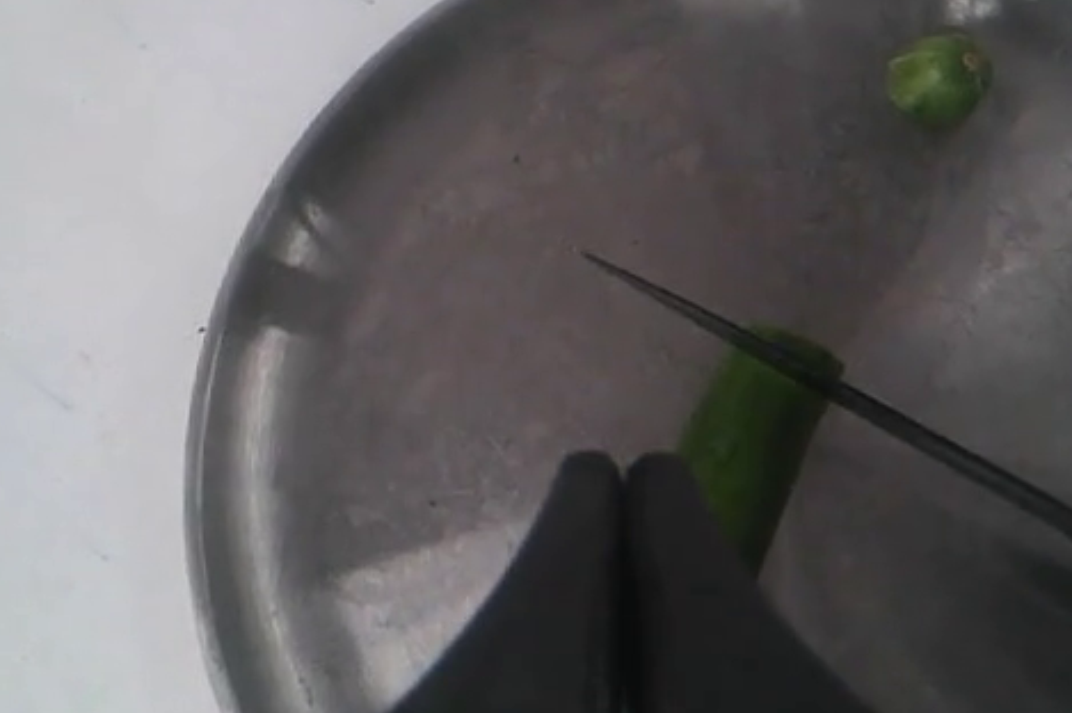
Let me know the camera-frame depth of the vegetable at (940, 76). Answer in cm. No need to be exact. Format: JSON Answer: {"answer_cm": 27}
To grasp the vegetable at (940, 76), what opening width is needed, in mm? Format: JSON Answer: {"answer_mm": 23}
